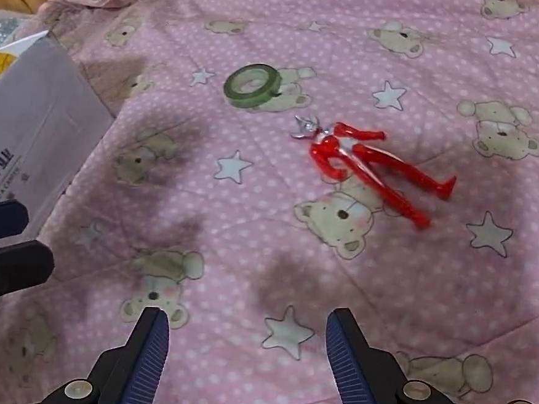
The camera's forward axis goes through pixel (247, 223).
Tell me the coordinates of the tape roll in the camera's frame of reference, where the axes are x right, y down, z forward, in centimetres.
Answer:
(0.9, -11.4, 31.0)
